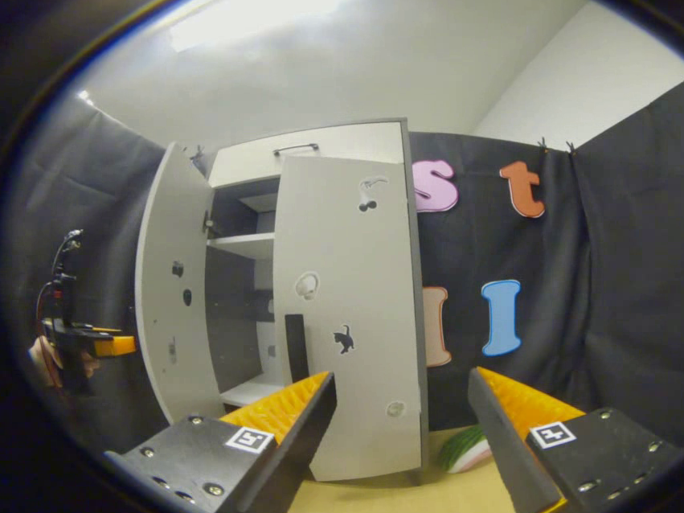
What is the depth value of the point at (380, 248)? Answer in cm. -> 47.5 centimetres
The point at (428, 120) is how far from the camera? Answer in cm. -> 202.5 centimetres
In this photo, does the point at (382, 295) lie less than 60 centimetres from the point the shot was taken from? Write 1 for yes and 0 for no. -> 1
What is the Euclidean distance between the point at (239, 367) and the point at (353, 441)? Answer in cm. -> 43.5 centimetres
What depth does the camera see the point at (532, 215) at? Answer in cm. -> 81.3 centimetres
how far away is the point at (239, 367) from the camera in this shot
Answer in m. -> 0.682 metres
